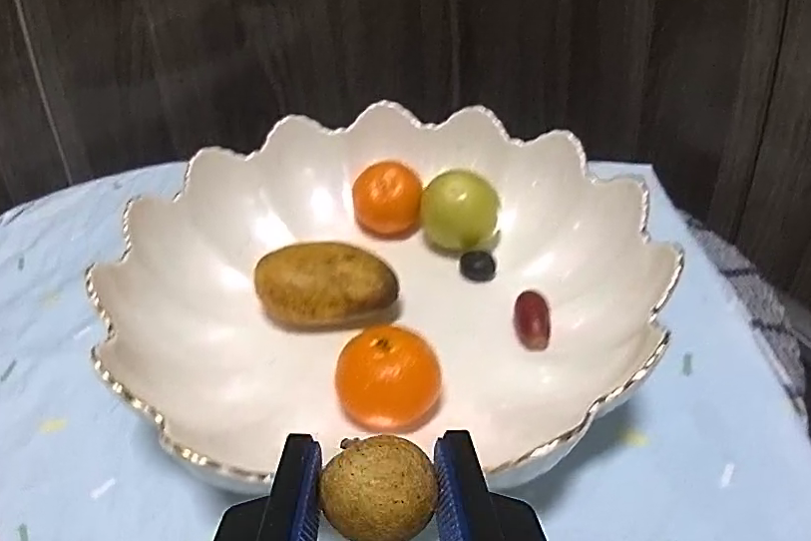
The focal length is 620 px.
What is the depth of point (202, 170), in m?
0.366
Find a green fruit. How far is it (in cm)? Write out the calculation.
Pixel: (457, 203)
Edge pixels: (460, 170), (460, 251)
Apparent size = 251 - 170 = 81 px
Actual size ≈ 4.7 cm
Depth = focal length × actual size / apparent size = 620 × 4.7 / 81 = 36.0 cm
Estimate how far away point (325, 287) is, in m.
0.312
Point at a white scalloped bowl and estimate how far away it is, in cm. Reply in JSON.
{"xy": [192, 351], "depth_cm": 31.0}
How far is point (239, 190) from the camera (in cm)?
38.1
